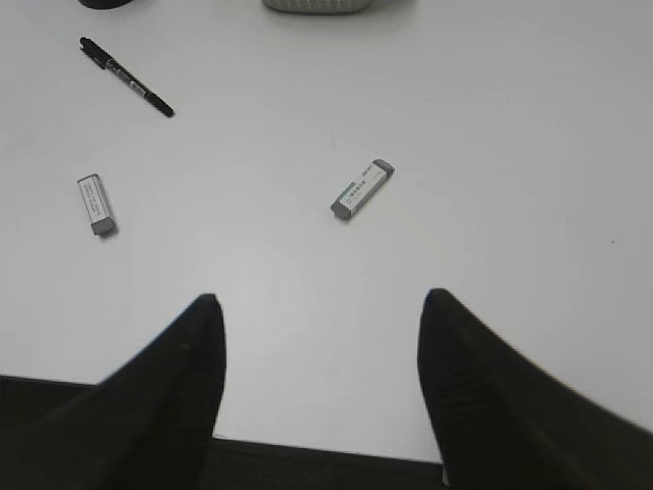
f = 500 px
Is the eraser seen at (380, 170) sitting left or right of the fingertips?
Right, as far as I can tell.
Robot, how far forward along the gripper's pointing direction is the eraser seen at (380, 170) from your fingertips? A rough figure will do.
About 274 millimeters.
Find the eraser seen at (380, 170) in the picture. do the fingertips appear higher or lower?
The fingertips are lower in the picture.
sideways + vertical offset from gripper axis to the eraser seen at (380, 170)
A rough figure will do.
It's 49 millimeters right and 50 millimeters down.
